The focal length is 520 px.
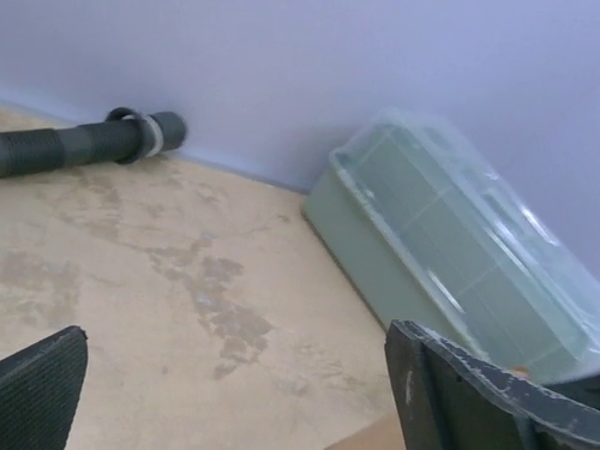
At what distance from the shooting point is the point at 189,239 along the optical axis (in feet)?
2.05

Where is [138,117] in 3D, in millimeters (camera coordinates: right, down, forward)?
(-199, -133, 628)

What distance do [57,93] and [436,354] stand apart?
2.105 ft

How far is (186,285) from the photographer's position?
0.57 meters

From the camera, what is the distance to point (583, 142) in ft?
3.01

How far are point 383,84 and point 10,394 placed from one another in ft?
2.47

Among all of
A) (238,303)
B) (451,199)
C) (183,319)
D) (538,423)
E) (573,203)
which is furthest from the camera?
(573,203)

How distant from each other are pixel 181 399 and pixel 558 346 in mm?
418

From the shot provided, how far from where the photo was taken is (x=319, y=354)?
0.63 meters

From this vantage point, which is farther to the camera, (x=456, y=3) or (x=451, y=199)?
(x=456, y=3)

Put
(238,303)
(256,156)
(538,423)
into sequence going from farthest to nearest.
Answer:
1. (256,156)
2. (238,303)
3. (538,423)

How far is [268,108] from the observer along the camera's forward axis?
2.476 ft

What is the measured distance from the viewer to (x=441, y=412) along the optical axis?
12.1 centimetres

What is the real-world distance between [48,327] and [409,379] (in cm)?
40.0

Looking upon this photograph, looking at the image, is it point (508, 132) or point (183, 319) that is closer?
point (183, 319)

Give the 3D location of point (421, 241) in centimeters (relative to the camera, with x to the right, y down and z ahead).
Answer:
(15.6, 2.2, 67.4)

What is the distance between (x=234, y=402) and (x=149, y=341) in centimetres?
10.5

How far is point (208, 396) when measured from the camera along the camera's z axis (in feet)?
1.62

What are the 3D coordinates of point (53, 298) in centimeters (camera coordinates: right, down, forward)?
(-23.1, 6.8, 46.6)

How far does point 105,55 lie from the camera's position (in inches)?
24.49

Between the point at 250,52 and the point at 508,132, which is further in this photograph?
the point at 508,132

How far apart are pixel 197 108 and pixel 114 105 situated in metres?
0.11

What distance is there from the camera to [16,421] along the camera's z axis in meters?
0.10
